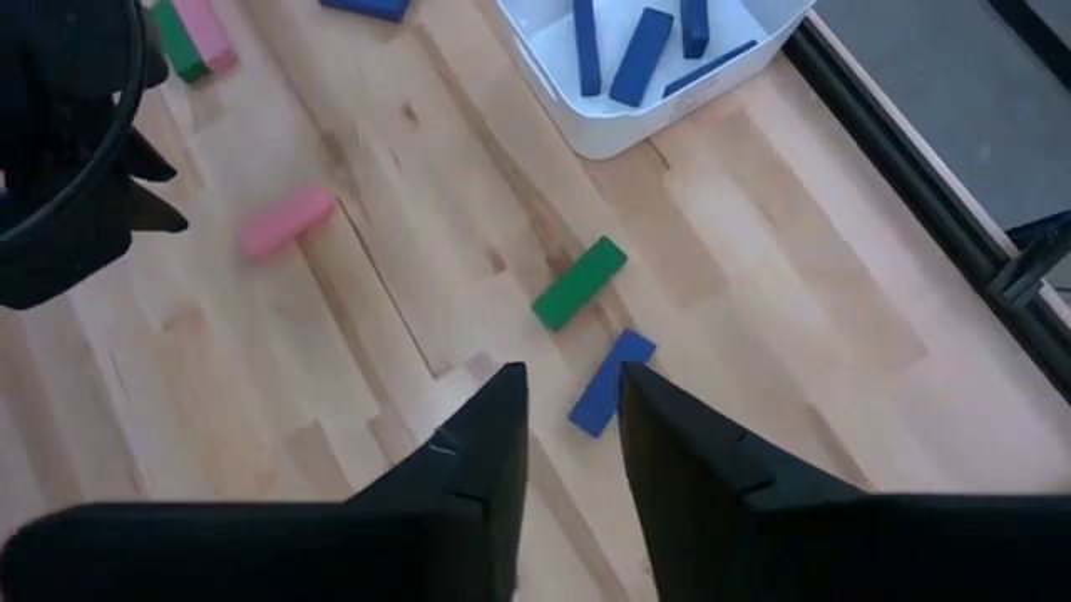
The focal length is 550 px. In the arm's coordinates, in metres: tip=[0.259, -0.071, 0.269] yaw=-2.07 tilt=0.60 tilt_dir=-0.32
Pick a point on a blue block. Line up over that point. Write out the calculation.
Blue block: pixel (596, 417)
Going straight down, the gripper lands at: (595, 413)
Error right in the image ~ 0.001 m
Error up in the image ~ -0.003 m
Image right, in the arm's axes = (cos(yaw), sin(yaw)) = (cos(-2.07), sin(-2.07)) = (-0.479, -0.878)
Image up, in the arm's axes = (-sin(yaw), cos(yaw)) = (0.878, -0.479)
Move = error right * image right + error up * image up = 0.001 * (-0.479, -0.878) + (-0.003) * (0.878, -0.479) = (-0.003, 0.001) m
Goal = tip + move = (0.259, -0.071) + (-0.003, 0.001) = (0.256, -0.070) m
Length of the move = sqrt((-0.003)**2 + 0.001**2) = 0.003 m
Lined up already (within 0.02 m)? 0.003 < 0.02, so yes
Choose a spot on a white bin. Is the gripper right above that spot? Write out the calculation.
White bin: pixel (604, 126)
Going straight down, the gripper lands at: (595, 413)
Error right in the image ~ 0.011 m
Error up in the image ~ 0.182 m
Image right, in the arm's axes = (cos(yaw), sin(yaw)) = (cos(-2.07), sin(-2.07)) = (-0.479, -0.878)
Image up, in the arm's axes = (-sin(yaw), cos(yaw)) = (0.878, -0.479)
Move = error right * image right + error up * image up = 0.011 * (-0.479, -0.878) + 0.182 * (0.878, -0.479) = (0.155, -0.097) m
Goal = tip + move = (0.259, -0.071) + (0.155, -0.097) = (0.414, -0.168) m
Length of the move = sqrt(0.155**2 + (-0.097)**2) = 0.183 m
Lined up (within 0.02 m)? 0.183 >= 0.02, so no
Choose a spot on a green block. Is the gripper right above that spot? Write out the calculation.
Green block: pixel (604, 258)
Going straight down, the gripper lands at: (595, 413)
Error right in the image ~ 0.010 m
Error up in the image ~ 0.108 m
Image right, in the arm's axes = (cos(yaw), sin(yaw)) = (cos(-2.07), sin(-2.07)) = (-0.479, -0.878)
Image up, in the arm's axes = (-sin(yaw), cos(yaw)) = (0.878, -0.479)
Move = error right * image right + error up * image up = 0.010 * (-0.479, -0.878) + 0.108 * (0.878, -0.479) = (0.090, -0.061) m
Goal = tip + move = (0.259, -0.071) + (0.090, -0.061) = (0.349, -0.132) m
Length of the move = sqrt(0.090**2 + (-0.061)**2) = 0.109 m
Lined up (within 0.02 m)? 0.109 >= 0.02, so no
